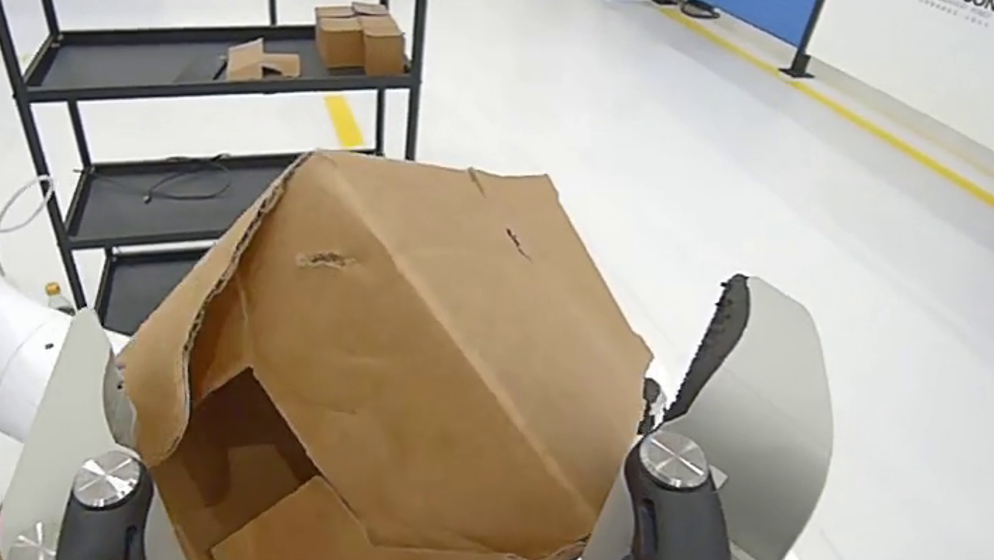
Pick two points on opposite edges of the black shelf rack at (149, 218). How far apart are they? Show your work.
True span ~ 75.4 cm
Edge pixels: (10, 81), (420, 86)
Span in the image = sqrt((420 - 10)**2 + (86 - 81)**2) = 410 px
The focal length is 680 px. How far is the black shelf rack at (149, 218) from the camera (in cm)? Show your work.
Distance from the camera = focal length * true span / span in the image = 680 * 75.4 / 410 = 125.1 cm
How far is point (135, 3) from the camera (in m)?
3.262
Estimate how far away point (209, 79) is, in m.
1.312
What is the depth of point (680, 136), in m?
2.593
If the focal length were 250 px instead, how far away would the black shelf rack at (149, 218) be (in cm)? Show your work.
Distance from the camera = focal length * true span / span in the image = 250 * 75.4 / 410 = 46.0 cm
